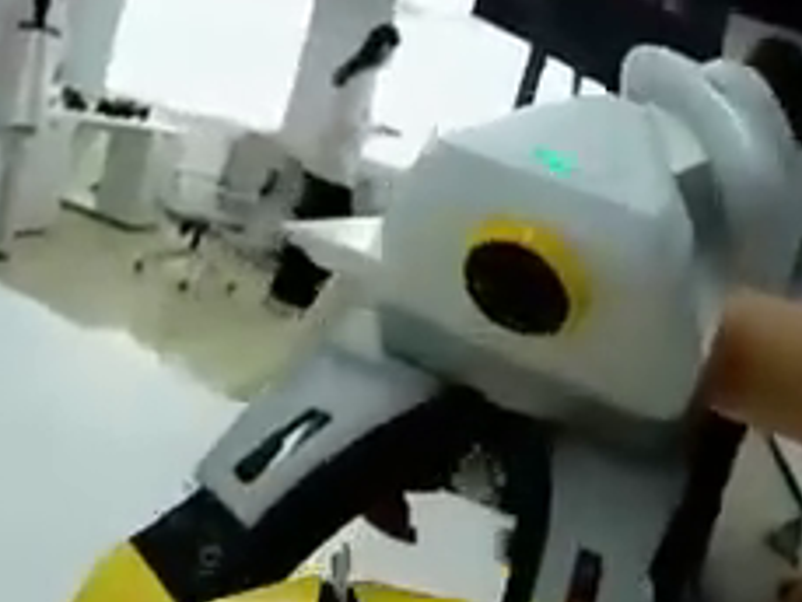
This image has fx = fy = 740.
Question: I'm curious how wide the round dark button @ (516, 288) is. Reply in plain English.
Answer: Maybe 2.3 centimetres.

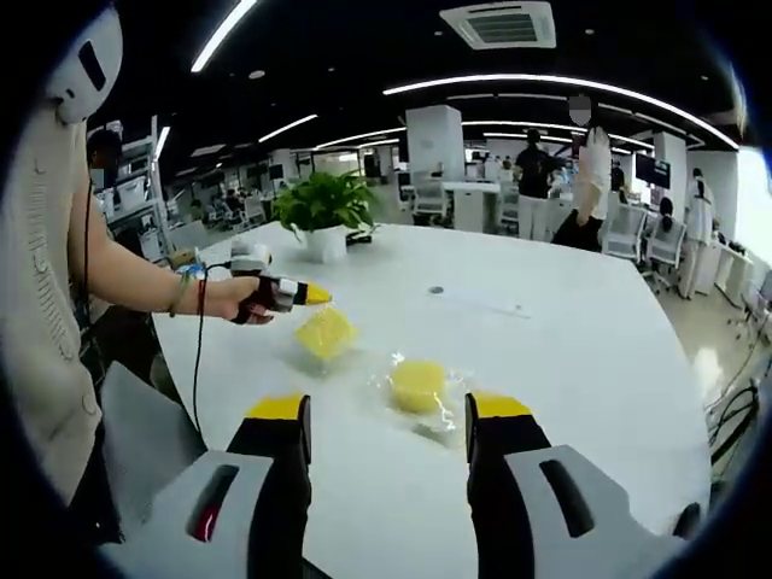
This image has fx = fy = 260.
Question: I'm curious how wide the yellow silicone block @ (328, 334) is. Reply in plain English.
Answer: Maybe 8.1 centimetres.

